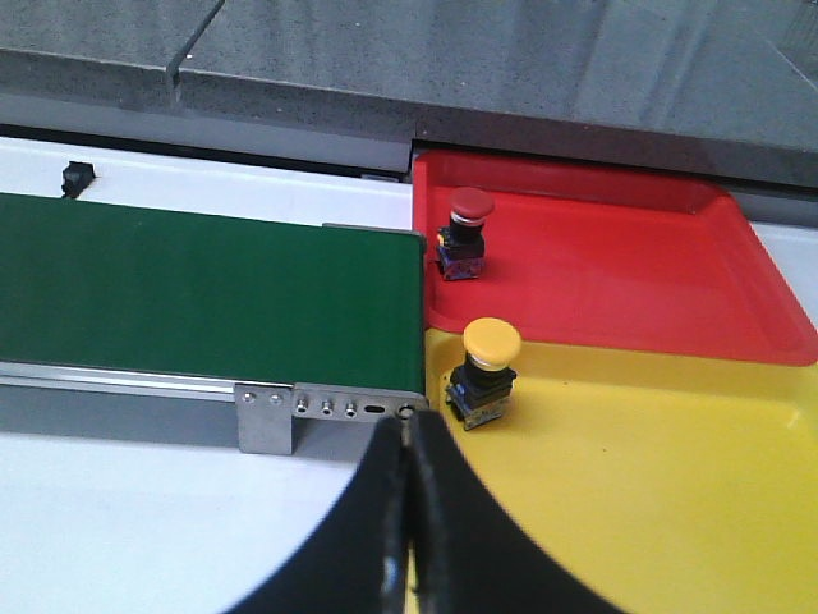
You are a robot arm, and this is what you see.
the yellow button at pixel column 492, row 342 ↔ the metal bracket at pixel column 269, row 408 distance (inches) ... 5.6
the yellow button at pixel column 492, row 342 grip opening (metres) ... 0.036
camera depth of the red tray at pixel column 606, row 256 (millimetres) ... 593
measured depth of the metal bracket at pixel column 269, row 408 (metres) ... 0.373
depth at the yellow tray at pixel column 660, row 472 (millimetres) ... 426
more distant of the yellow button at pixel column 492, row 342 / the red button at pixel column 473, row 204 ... red button
